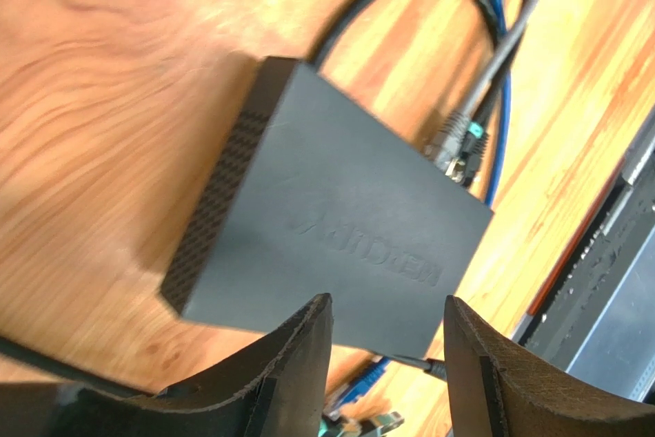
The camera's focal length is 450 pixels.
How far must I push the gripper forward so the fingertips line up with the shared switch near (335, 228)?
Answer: Approximately 4.8 centimetres
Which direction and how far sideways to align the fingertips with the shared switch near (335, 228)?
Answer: Left by 2.2 centimetres
